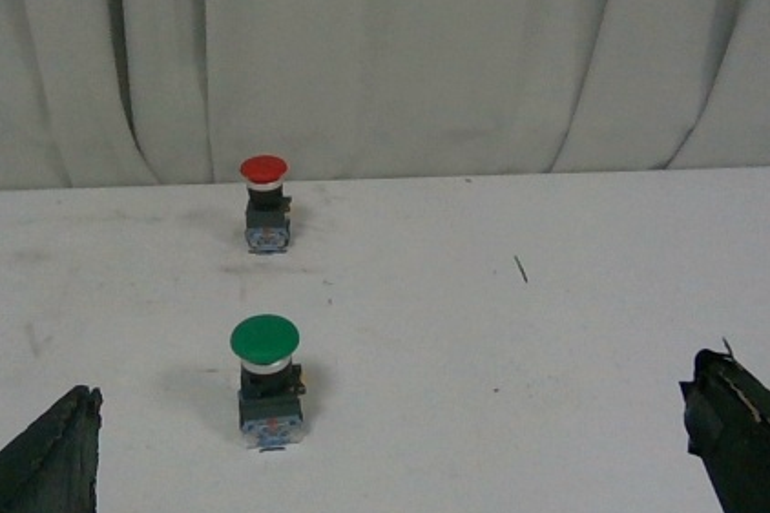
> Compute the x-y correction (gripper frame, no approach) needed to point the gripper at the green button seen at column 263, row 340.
Left by 3.3 cm, down by 18.0 cm
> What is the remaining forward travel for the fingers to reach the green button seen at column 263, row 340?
23.3 cm
